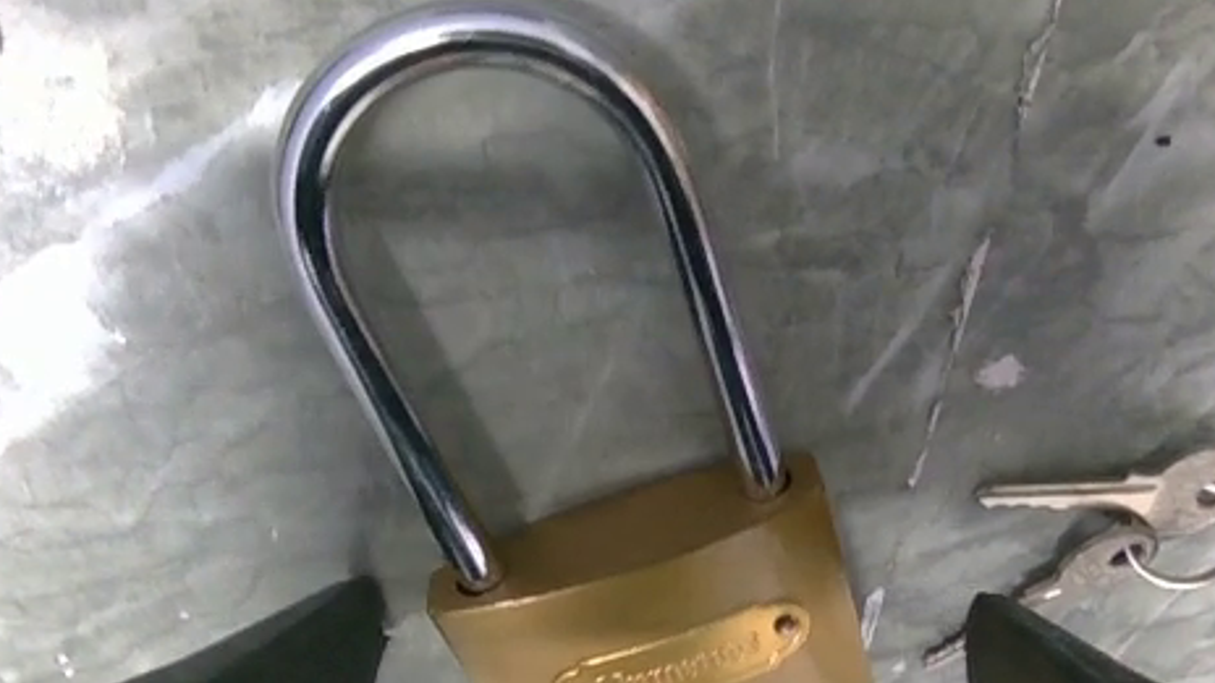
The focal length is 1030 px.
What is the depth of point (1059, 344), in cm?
14.5
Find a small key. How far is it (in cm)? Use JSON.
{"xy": [1171, 498], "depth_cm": 16.5}
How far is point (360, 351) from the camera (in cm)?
12.2
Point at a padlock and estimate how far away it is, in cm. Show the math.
Position in the image: (666, 626)
Endpoints: (392, 453), (735, 317)
Size in pixels = sqrt((735 - 392)^2 + (453 - 317)^2) = 369 px
Physical size ≈ 4.7 cm
Distance = focal length * physical size / size in pixels = 1030 * 4.7 / 369 = 13.1 cm
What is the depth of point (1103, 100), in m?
0.124
